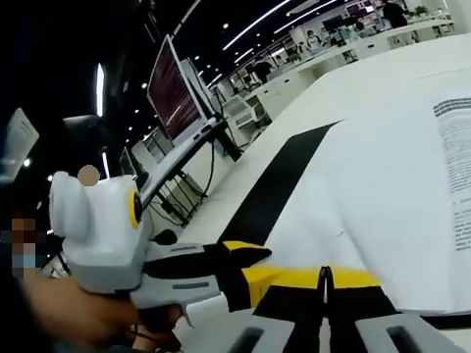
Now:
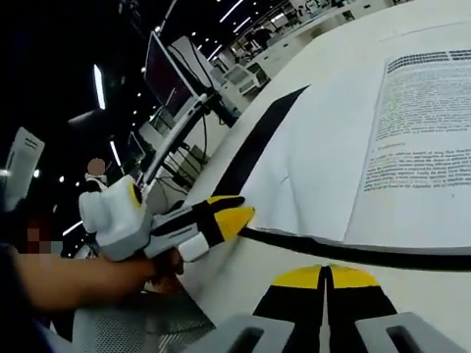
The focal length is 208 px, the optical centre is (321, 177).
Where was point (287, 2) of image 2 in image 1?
[288, 37]
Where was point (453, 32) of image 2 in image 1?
out of view
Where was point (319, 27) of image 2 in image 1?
[320, 66]
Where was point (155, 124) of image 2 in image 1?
[148, 144]
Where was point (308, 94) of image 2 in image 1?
[341, 130]
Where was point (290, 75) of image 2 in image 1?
[307, 107]
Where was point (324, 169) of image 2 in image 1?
[397, 223]
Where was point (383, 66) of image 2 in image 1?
[427, 108]
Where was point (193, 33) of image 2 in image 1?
[197, 57]
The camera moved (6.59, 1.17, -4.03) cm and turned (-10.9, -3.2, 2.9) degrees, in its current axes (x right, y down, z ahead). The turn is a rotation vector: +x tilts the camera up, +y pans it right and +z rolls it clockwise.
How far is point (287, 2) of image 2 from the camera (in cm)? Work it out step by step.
Same point in image 1: (288, 37)
Lens distortion: too large to triangulate
Estimated depth ≈ 410.6 cm
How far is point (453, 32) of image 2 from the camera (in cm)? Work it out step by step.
Same point in image 1: out of view, so can't triangulate
Estimated depth ≈ 24.7 cm
